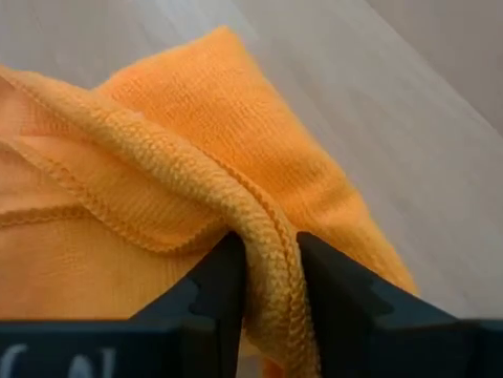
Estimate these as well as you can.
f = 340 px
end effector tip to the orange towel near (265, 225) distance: 1.9 cm
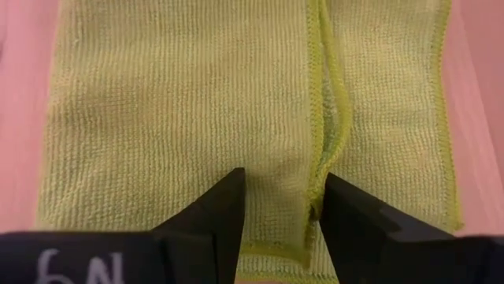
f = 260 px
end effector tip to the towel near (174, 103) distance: 6.1 cm
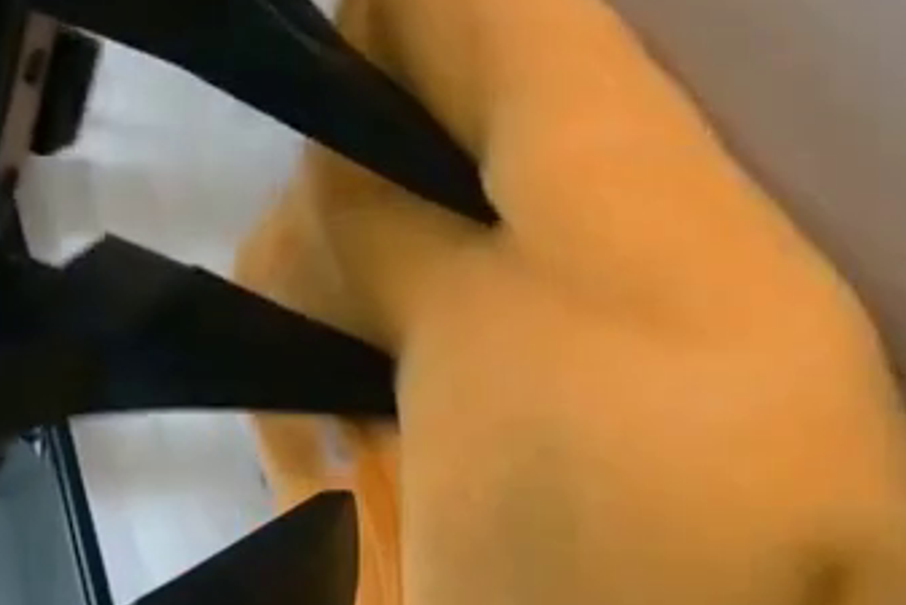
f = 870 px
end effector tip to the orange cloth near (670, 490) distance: 2.3 cm
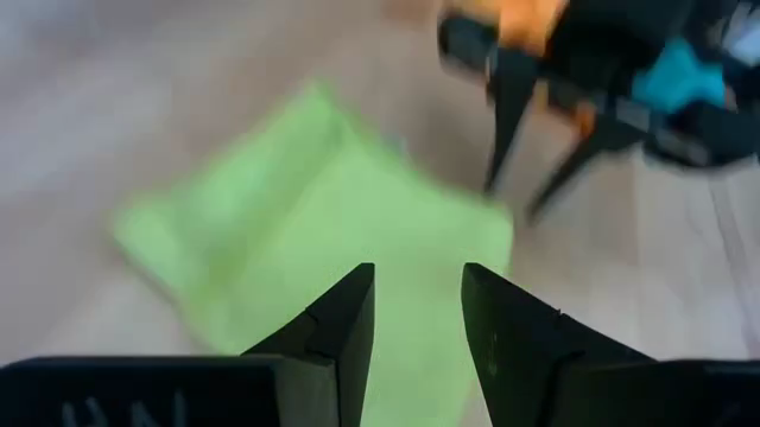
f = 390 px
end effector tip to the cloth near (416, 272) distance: 11.0 cm
